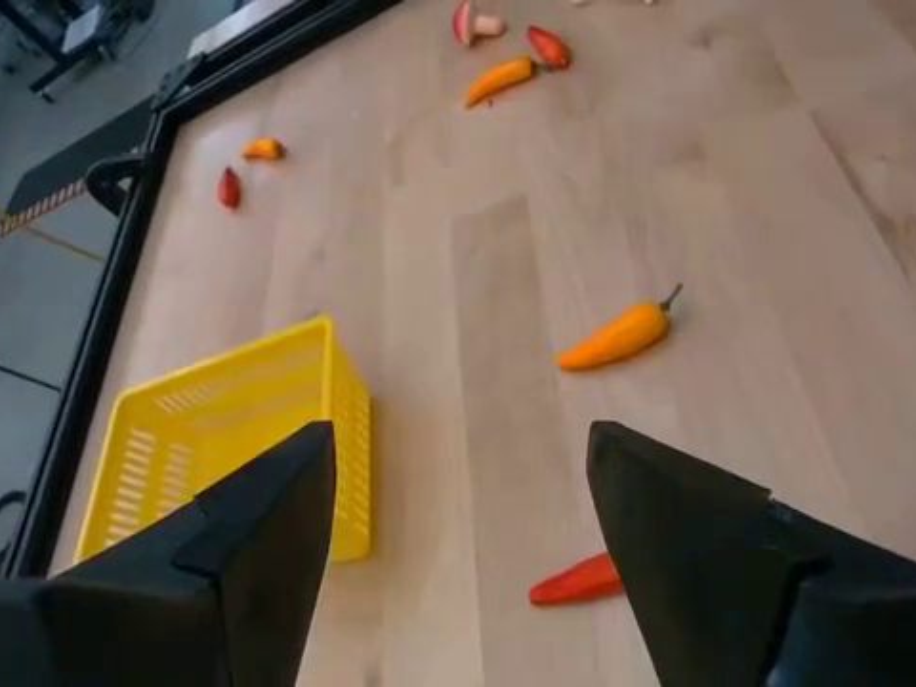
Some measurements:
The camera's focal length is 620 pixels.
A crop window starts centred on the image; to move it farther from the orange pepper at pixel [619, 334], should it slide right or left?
Left
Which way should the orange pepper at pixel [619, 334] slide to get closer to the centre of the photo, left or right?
Left
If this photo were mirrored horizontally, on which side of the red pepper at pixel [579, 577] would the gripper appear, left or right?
Right
